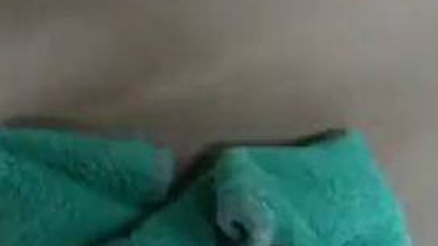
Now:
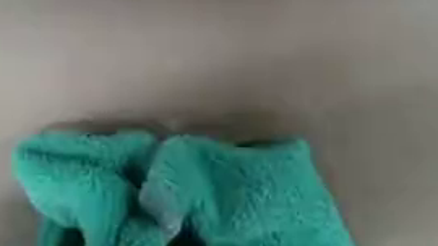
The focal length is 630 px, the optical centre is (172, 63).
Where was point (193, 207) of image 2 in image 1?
moved
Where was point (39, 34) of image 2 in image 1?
out of view
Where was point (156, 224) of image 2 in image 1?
moved
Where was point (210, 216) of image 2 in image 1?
moved
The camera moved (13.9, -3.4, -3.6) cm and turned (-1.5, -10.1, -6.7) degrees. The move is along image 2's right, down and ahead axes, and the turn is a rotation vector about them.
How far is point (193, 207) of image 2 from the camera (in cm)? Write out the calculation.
Match in image 1: it moved, so can't triangulate
Depth: about 14.2 cm
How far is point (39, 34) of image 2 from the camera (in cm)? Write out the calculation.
Match in image 1: out of view, so can't triangulate
Depth: about 17.0 cm
